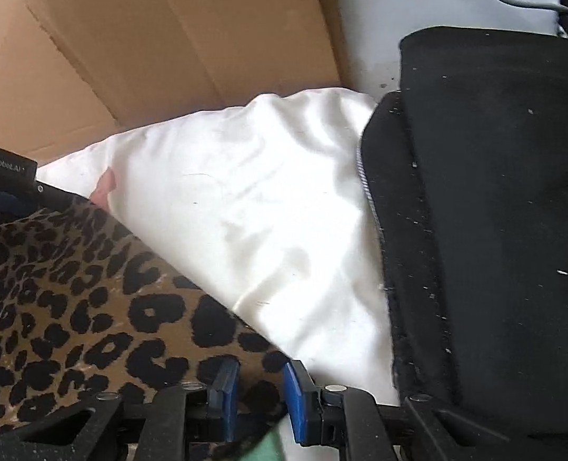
I'd like to know the distance between the spot at pixel (371,34) and the spot at pixel (454,338). Measure in cm. Roughly is fine.
26 centimeters

How far is the spot at pixel (252,388) from where the picture was taken? Measure in cm. Roughly is fine.
16 centimeters

From the viewpoint of this shot, is the spot at pixel (454,338) under 33 centimeters away? Reply YES or NO.
YES

what's the real distance the spot at pixel (148,296) to the spot at pixel (252,388)
Measure in cm. Roughly is fine.
8 centimeters

